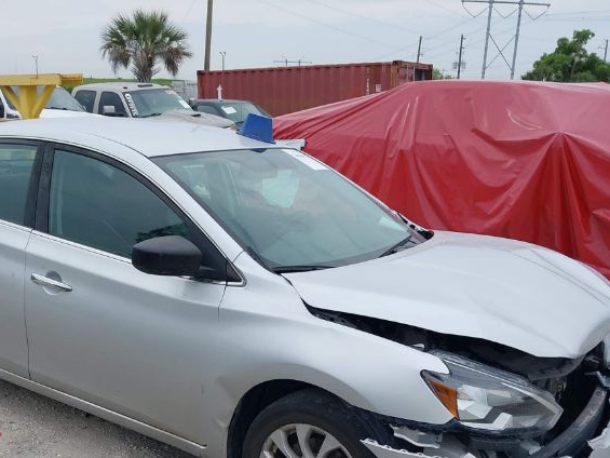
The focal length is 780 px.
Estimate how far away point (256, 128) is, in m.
4.324
